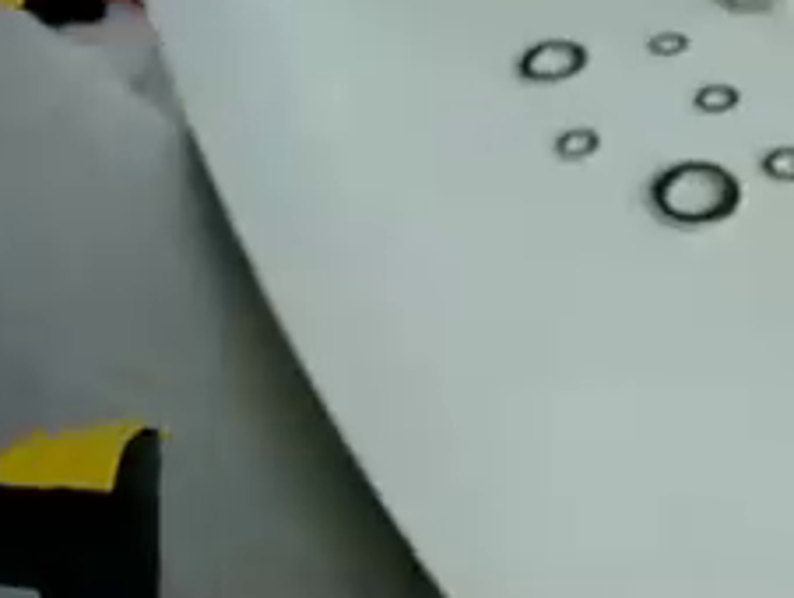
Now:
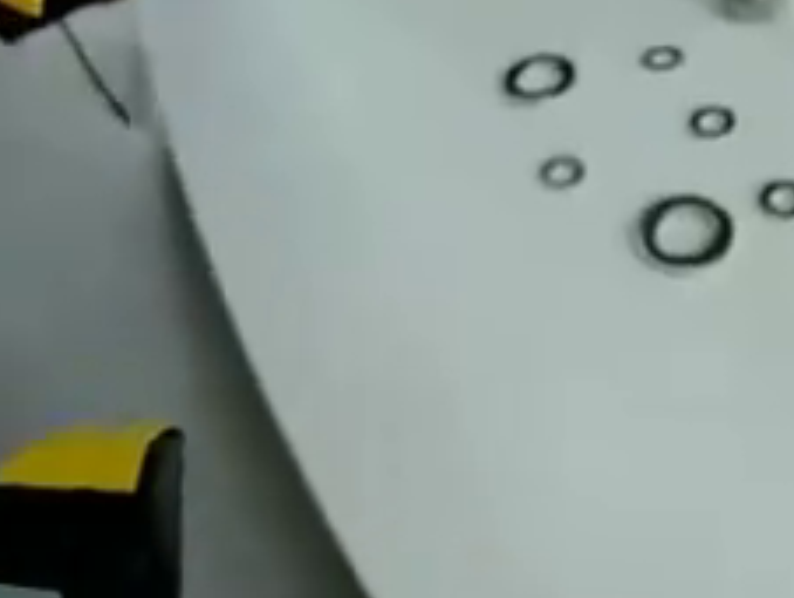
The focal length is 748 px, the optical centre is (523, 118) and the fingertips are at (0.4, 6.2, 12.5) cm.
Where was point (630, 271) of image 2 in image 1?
[643, 229]
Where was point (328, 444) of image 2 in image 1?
[358, 397]
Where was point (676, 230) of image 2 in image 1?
[686, 193]
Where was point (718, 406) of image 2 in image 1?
[732, 347]
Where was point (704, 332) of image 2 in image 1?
[714, 288]
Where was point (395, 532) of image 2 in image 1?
[428, 474]
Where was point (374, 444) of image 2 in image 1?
[403, 395]
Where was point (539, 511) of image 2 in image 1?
[565, 449]
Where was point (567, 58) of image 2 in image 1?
[578, 43]
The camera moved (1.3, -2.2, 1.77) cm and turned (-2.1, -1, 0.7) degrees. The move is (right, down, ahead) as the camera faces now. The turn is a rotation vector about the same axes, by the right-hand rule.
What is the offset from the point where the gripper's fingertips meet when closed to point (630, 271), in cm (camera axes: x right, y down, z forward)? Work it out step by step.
In image 1: (643, 229)
Lens distortion: small
Without the rotation = (643, 229) rotated by (2.1, 1, -0.7) degrees = (657, 200)
Shift in y = 200 - 271 = -71 px
Pixels from centre = 200 - 118 = 82 px
Depth = (focal length × move down - pixels from centre × move ahead) / shift = (748 × (-2.2) - 82 × 1.77) / (-71) = (-1645.6 - 145.14) / (-71) = -1790.74 / (-71) = 25.2 cm
Right of the camera = (x - centre x) × depth / focal length = (630 - 523) × 25.2 / 748 = 3.6 cm
Down from the camera = (y - centre y) × depth / focal length = (271 - 118) × 25.2 / 748 = 5.2 cm
Offset = (right, down, depth) - fingertips = (3.6, 5.2, 25.2) - (0.4, 6.2, 12.5) = (3.2, -1.0, 12.7) cm
Between the fingers? no
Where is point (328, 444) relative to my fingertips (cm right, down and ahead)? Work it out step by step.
In image 1: (358, 397)
Lens distortion: too large to triangulate
Estimated depth ≈ 22.6 cm
Right of the camera ≈ -6.5 cm
Down from the camera ≈ 10.8 cm
Offset = (right, down, depth) - fingertips = (-6.5, 10.8, 22.6) - (0.4, 6.2, 12.5) = (-6.9, 4.6, 10.1) cm
Between the fingers? no
